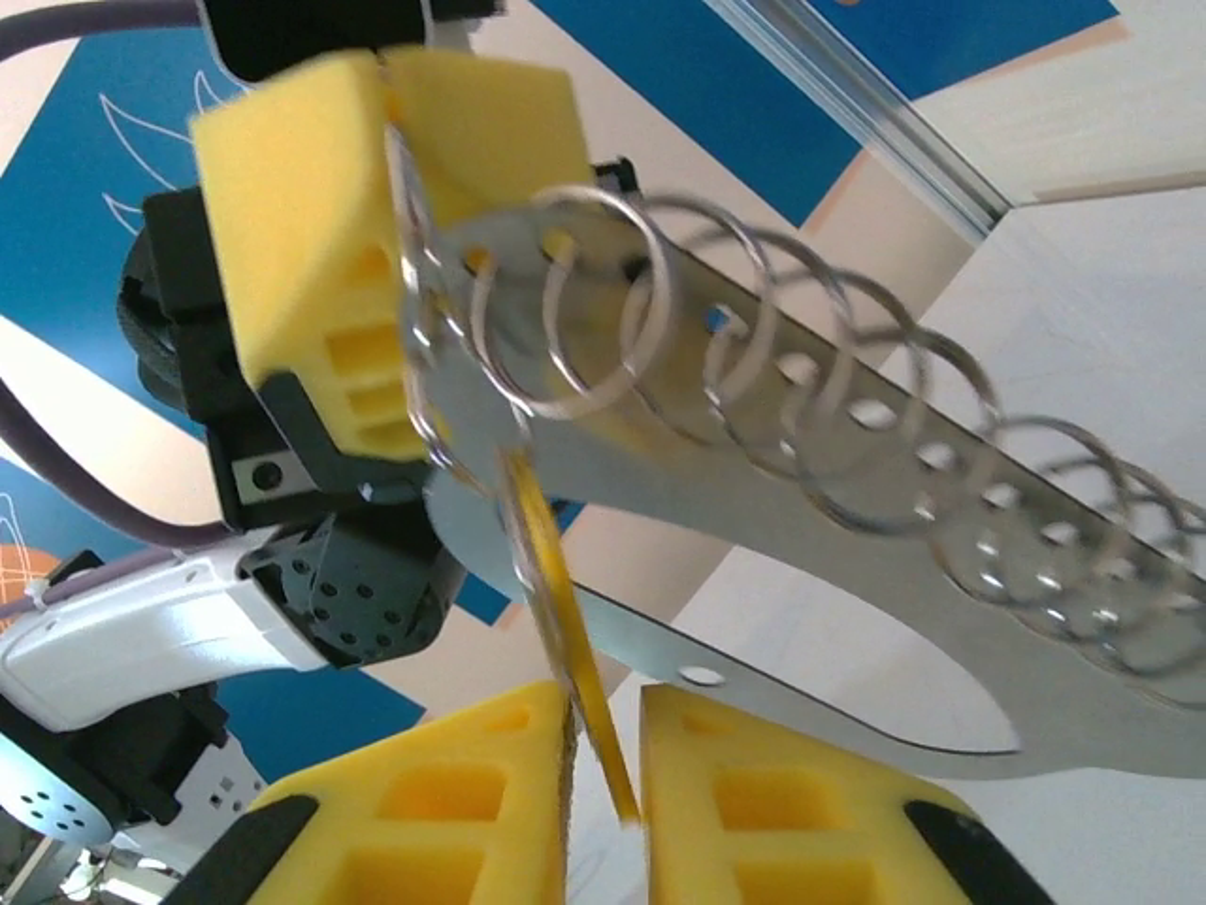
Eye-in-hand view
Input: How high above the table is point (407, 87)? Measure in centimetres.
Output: 33.9
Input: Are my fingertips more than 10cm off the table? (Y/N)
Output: Y
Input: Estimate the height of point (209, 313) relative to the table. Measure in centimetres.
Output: 36.3
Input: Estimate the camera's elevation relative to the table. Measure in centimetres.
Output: 31.9
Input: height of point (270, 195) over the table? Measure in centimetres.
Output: 34.7
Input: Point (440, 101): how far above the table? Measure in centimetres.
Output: 33.6
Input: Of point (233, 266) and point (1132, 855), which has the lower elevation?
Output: point (1132, 855)
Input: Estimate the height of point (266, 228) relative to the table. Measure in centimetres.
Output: 34.6
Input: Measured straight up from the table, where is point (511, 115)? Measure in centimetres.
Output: 33.0
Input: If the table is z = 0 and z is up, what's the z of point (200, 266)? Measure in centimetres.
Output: 37.0
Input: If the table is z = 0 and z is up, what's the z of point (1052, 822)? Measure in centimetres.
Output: 0.0
